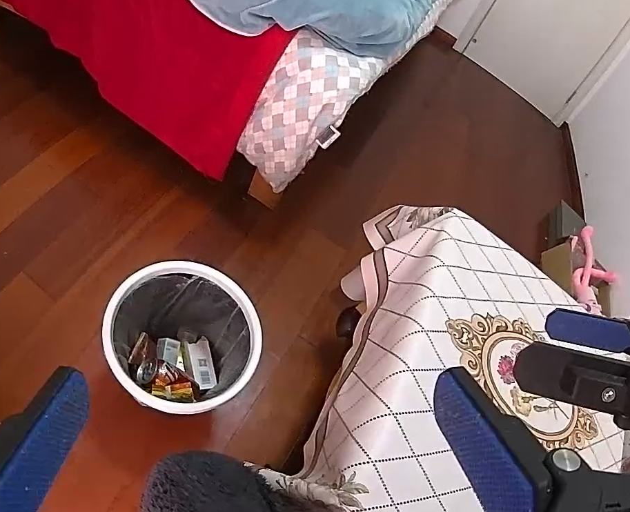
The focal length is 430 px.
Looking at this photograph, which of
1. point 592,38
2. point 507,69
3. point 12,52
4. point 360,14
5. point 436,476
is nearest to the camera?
point 436,476

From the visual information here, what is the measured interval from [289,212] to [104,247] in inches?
19.47

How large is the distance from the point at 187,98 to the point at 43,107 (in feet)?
1.758

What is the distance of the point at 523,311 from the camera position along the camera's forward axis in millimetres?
656

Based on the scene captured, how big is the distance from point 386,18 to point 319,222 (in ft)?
1.885

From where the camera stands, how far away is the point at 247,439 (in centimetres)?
78.9

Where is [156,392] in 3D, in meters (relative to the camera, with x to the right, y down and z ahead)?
(-0.239, 0.213, 0.596)

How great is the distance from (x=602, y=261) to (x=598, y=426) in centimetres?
112.6

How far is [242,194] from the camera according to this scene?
1113 millimetres

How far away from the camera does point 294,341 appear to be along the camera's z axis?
94.7cm

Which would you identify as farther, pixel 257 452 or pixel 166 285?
pixel 257 452

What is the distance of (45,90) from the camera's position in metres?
1.050

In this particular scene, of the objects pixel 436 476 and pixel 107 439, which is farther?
pixel 107 439

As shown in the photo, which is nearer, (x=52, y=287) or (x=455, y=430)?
(x=455, y=430)

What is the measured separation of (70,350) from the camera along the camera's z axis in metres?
0.735

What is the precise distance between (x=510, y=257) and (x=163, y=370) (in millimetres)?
637

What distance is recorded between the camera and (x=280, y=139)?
33.47 inches

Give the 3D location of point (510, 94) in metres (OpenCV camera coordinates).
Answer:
(1.291, -1.013, 2.385)

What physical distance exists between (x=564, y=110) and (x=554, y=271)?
170.3 cm

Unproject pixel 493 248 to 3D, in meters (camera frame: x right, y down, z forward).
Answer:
(0.321, -0.012, 0.710)

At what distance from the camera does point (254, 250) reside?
103.3 cm

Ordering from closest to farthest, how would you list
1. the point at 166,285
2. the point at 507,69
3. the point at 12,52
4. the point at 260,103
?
1. the point at 166,285
2. the point at 260,103
3. the point at 12,52
4. the point at 507,69

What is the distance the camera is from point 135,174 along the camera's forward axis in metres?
1.019
